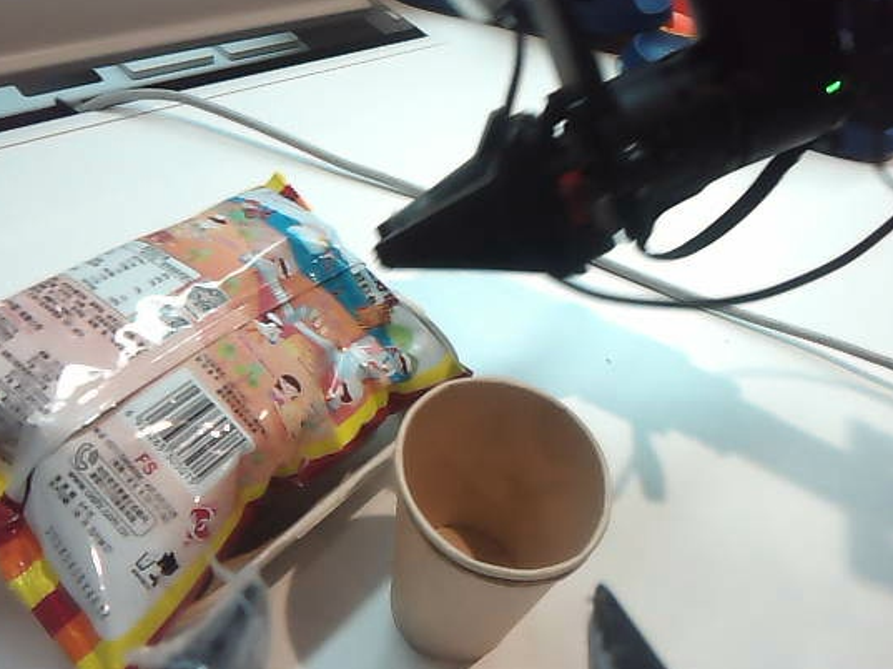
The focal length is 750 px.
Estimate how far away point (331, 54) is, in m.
0.622
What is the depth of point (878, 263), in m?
0.576
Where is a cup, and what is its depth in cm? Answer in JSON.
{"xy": [499, 516], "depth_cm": 31.8}
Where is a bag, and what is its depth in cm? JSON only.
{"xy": [170, 410], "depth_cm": 24.5}
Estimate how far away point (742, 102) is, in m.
0.294
